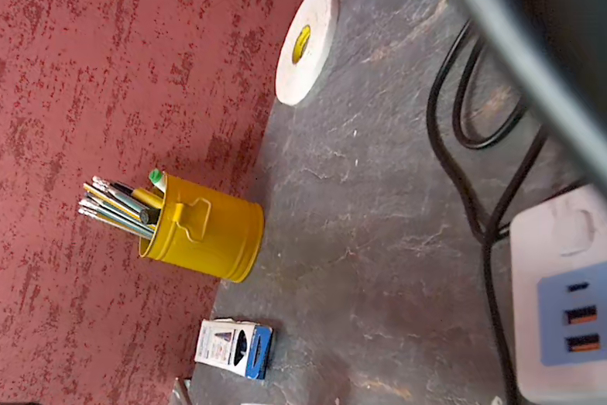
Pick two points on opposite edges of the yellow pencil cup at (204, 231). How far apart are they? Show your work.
True size: about 8.5 cm
Edge pixels: (192, 269), (219, 191)
Apparent size = sqrt((219 - 192)^2 + (269 - 191)^2) = 83 px
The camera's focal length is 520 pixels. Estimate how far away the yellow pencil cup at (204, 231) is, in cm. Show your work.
Depth = focal length * true size / apparent size = 520 * 8.5 / 83 = 53.3 cm
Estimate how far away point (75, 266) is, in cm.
67.1
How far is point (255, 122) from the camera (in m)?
0.720
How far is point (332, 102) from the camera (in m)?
0.501
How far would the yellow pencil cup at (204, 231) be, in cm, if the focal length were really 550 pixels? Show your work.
Depth = focal length * true size / apparent size = 550 * 8.5 / 83 = 56.3 cm
